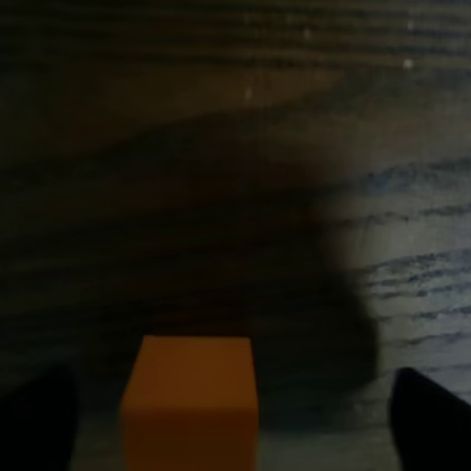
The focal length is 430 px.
lens-to-orange cube near (189, 395) distance (cm):
7.6
the orange cube near (189, 395) left-right offset from the gripper axis (cm):
left: 0.7
